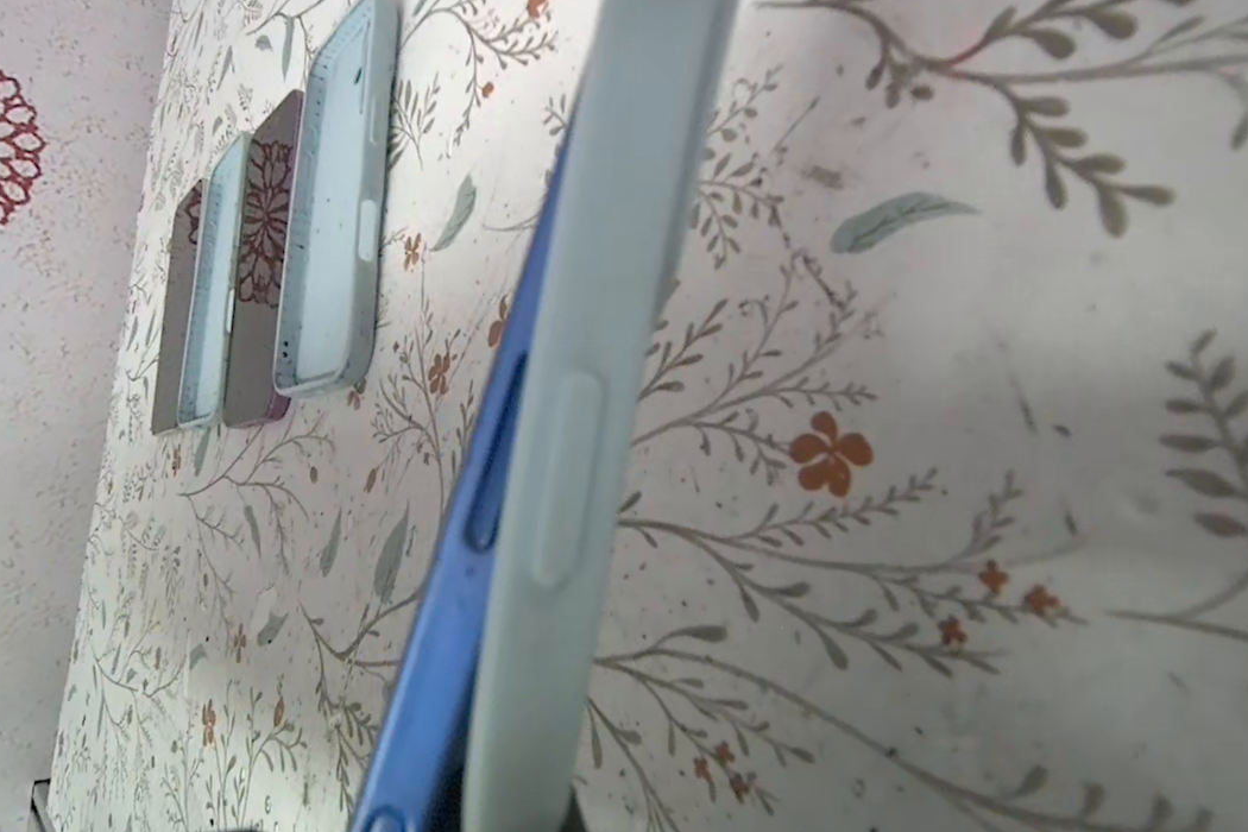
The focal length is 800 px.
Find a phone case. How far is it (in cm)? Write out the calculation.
Location: (334, 196)
Edge pixels: (320, 390), (355, 5)
Apparent span = √((355 - 320)² + (390 - 5)²) = 387 px
Real span ≈ 15.4 cm
Depth = focal length × real span / apparent span = 800 × 15.4 / 387 = 31.8 cm
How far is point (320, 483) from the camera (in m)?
0.31
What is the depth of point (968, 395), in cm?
12.4
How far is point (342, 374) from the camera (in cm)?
29.0
